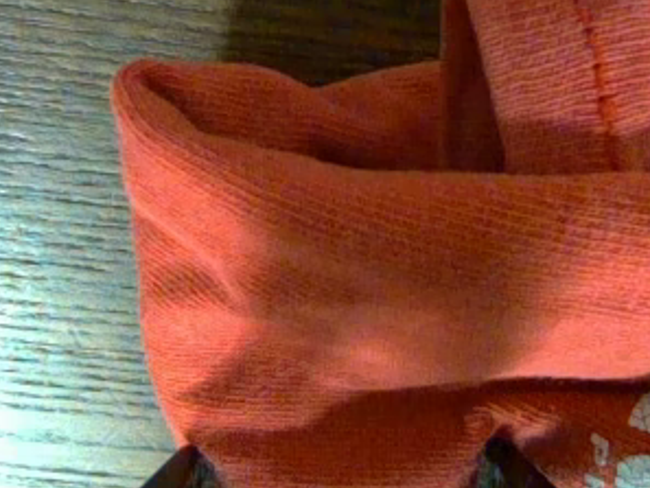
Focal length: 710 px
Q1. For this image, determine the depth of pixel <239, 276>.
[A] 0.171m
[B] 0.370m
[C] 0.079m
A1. [C] 0.079m

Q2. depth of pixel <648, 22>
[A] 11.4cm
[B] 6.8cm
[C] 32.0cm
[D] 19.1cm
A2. [B] 6.8cm

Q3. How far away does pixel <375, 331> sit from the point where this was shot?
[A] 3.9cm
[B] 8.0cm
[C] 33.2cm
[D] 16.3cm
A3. [B] 8.0cm

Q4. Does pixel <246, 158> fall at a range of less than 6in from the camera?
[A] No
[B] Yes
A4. [B] Yes

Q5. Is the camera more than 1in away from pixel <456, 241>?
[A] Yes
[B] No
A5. [A] Yes

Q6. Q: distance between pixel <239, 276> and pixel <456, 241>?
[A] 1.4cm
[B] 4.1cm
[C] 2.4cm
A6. [C] 2.4cm

